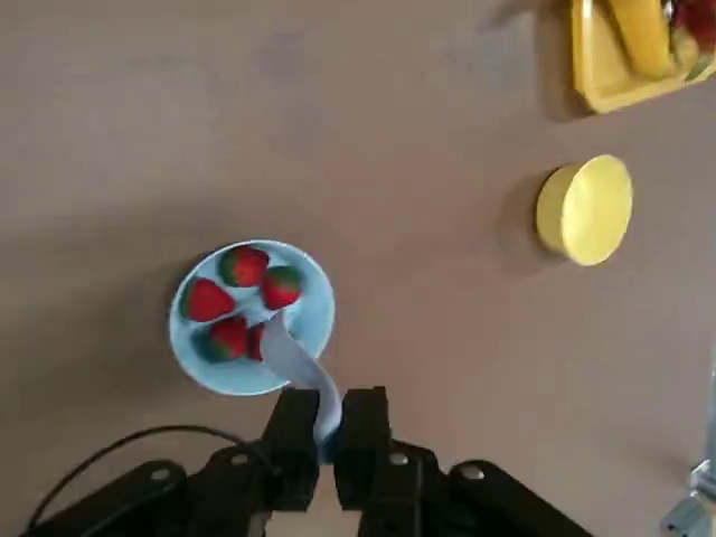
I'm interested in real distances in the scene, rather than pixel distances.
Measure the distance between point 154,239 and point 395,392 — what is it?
0.276 meters

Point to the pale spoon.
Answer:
(298, 361)

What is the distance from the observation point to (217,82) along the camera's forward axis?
0.310 metres

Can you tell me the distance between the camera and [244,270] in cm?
31.5

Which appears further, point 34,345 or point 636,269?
point 636,269

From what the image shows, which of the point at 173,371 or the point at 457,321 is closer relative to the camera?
the point at 173,371

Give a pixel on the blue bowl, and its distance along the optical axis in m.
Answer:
[309, 321], 0.358 m

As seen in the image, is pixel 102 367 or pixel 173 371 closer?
pixel 102 367

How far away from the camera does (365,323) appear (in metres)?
0.415

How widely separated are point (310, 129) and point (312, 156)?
21 mm

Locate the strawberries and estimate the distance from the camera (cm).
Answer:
[209, 301], 31.3 cm

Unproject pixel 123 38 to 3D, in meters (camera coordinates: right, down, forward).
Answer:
(-0.155, -0.153, 0.279)

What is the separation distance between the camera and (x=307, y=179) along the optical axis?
358 mm

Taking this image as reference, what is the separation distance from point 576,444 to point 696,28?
0.548 meters

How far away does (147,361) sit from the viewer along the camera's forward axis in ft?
1.085

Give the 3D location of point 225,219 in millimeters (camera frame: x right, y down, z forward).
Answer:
(-105, -41, 334)

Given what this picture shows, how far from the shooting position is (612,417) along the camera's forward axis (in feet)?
2.191

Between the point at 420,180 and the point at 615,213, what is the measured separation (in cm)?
25.5

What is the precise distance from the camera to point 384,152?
385 millimetres

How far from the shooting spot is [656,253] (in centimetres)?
62.2
